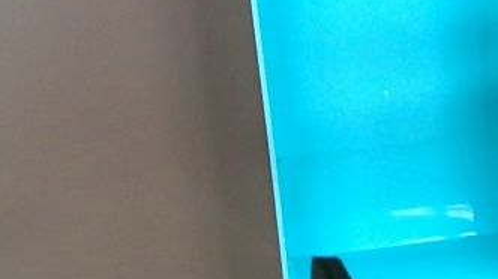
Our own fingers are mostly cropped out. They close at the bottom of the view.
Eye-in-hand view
Distance the end effector must still advance to draw even with the turquoise bin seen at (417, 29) (mm)? Number only.
=> 372
The turquoise bin sits on which side of the fingers, left or right?
=> right
Homework: in the wrist camera image, how far above or below the gripper axis is the turquoise bin (mm)?
=> up: 43
